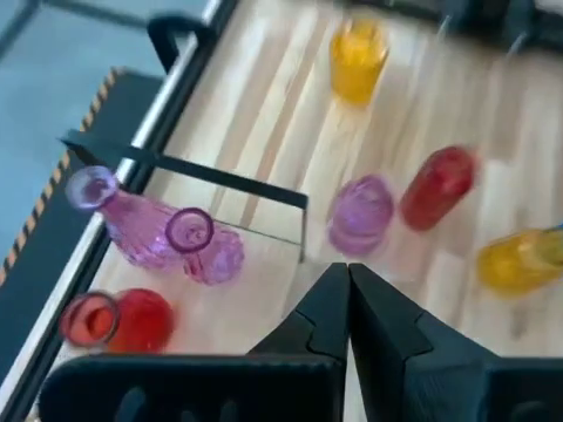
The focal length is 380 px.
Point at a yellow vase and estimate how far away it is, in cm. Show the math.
Position in the image: (523, 259)
Edges: (517, 234), (536, 288)
Size in pixels = √((536 − 517)² + (288 − 234)²) = 57 px
Actual size ≈ 6.0 cm
Distance = focal length × actual size / size in pixels = 380 × 6.0 / 57 = 40.0 cm
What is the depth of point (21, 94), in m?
1.50
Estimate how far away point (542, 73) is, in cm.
55.2
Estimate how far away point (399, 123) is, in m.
0.52
